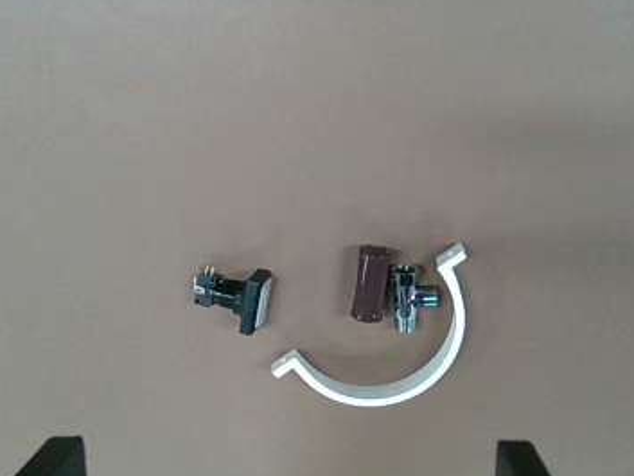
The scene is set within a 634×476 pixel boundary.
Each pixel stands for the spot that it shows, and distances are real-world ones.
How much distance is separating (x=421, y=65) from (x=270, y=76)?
0.403ft

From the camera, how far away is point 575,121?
56.5 cm

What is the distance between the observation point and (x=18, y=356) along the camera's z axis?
64.9 cm

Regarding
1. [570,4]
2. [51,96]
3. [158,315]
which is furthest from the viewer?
[158,315]

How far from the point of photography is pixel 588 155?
57.3cm

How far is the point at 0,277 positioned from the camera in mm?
627

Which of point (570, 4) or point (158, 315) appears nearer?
point (570, 4)

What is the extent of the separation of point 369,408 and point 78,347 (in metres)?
0.273

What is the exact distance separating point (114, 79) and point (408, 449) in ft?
1.395

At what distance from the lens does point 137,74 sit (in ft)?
1.870

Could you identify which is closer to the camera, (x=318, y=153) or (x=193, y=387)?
(x=318, y=153)

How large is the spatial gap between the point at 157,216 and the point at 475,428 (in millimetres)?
349

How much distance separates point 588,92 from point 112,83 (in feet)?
1.280

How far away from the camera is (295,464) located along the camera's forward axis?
670 mm

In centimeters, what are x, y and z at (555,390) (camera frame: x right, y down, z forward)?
(21.9, 14.0, 63.6)

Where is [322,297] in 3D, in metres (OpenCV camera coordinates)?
(0.005, 0.052, 0.619)

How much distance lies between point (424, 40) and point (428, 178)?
0.373ft

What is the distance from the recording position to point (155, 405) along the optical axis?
657mm

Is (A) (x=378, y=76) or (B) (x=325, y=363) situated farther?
(B) (x=325, y=363)

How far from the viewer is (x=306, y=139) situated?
579mm

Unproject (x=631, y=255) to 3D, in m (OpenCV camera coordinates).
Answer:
(0.273, 0.015, 0.596)

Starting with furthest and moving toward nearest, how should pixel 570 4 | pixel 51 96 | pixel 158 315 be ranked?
pixel 158 315 > pixel 51 96 > pixel 570 4

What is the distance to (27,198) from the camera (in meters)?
0.605
